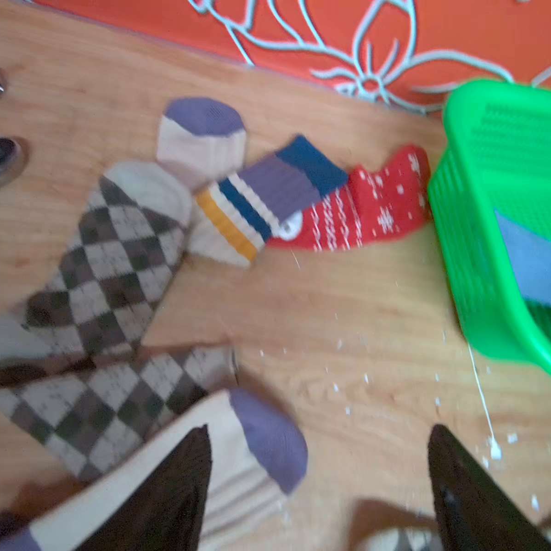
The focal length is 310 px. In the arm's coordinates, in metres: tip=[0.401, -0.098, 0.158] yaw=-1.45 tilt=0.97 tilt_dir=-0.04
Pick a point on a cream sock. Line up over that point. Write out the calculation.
Cream sock: pixel (250, 448)
Going straight down, the gripper lands at: (269, 440)
Error right in the image ≈ -0.012 m
Error up in the image ≈ -0.005 m
Image right, in the arm's axes = (cos(yaw), sin(yaw)) = (cos(-1.45), sin(-1.45)) = (0.121, -0.993)
Image up, in the arm's axes = (-sin(yaw), cos(yaw)) = (0.993, 0.121)
Move = error right * image right + error up * image up = -0.012 * (0.121, -0.993) + (-0.005) * (0.993, 0.121) = (-0.006, 0.011) m
Target = tip + move = (0.401, -0.098) + (-0.006, 0.011) = (0.395, -0.087) m
Distance to move = sqrt((-0.006)^2 + 0.011^2) = 0.013 m
Lined up to begin with (within 0.02 m)? 0.013 < 0.02, so yes
